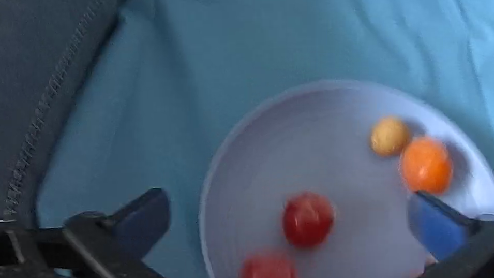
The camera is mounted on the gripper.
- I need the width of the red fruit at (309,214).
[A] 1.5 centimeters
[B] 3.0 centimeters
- [B]
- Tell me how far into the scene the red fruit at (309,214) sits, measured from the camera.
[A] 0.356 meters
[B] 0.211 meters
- [B]
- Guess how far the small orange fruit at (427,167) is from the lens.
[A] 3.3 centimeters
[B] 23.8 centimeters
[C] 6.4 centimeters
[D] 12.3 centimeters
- [B]
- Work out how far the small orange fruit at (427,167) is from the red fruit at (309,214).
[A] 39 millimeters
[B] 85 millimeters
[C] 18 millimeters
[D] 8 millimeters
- [B]
